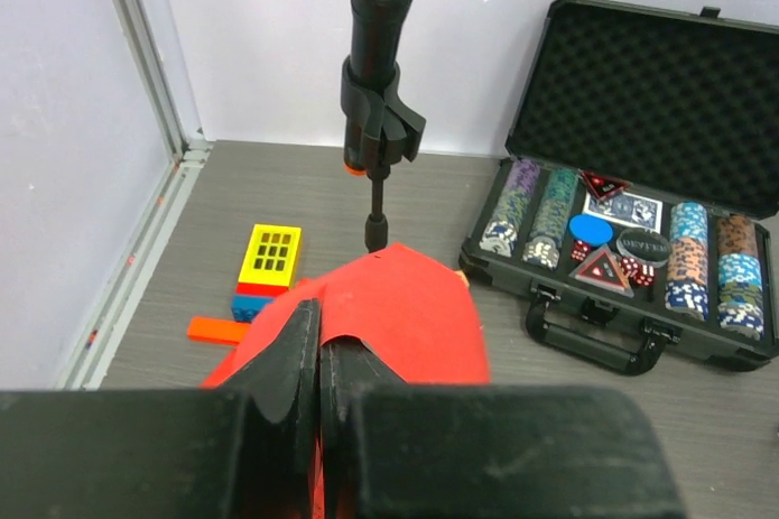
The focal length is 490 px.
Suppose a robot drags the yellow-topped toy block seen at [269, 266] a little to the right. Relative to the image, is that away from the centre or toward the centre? toward the centre
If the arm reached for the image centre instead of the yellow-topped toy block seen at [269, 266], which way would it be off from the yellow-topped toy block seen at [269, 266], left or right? right
